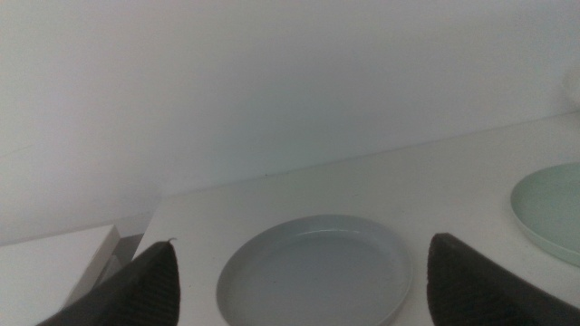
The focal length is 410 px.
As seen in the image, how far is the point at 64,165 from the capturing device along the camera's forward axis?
0.63m

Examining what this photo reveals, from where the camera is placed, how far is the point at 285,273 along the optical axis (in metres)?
0.42

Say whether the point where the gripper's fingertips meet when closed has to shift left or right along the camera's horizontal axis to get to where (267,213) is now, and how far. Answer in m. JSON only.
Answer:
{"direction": "left", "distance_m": 0.034}

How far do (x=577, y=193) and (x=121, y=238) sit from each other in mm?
607

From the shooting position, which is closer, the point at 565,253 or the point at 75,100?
the point at 565,253

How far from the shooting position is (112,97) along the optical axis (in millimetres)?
590

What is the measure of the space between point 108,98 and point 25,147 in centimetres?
15.0

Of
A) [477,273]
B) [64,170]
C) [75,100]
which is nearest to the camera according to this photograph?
[477,273]

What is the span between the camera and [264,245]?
0.47 metres

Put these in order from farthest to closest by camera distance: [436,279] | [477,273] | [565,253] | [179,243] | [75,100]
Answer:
1. [75,100]
2. [179,243]
3. [565,253]
4. [436,279]
5. [477,273]

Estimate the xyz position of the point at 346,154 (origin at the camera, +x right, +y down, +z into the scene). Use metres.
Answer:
(0.091, -0.014, 0.654)

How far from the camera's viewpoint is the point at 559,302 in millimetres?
81

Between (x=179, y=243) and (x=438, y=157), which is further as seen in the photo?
(x=438, y=157)

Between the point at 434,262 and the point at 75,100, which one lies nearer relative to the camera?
the point at 434,262

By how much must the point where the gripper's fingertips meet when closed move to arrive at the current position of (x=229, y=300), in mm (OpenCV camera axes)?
(-63, 103, 282)

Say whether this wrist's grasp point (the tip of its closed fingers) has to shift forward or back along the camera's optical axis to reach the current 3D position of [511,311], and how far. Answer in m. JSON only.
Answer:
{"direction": "back", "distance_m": 0.040}

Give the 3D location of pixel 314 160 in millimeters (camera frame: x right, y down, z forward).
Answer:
(40, -4, 654)

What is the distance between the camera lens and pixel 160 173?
0.64m

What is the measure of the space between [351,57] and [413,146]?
175mm

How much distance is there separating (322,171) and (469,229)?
0.25 metres

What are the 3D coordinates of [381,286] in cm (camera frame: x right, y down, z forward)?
(8.4, 11.4, 38.0)

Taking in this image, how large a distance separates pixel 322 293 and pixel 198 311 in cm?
12.2

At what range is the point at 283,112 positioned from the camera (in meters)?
0.62

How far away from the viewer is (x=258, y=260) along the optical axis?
453mm

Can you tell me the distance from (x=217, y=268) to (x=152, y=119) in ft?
0.87

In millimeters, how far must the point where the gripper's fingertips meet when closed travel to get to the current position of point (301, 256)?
333

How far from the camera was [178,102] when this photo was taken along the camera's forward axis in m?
0.60
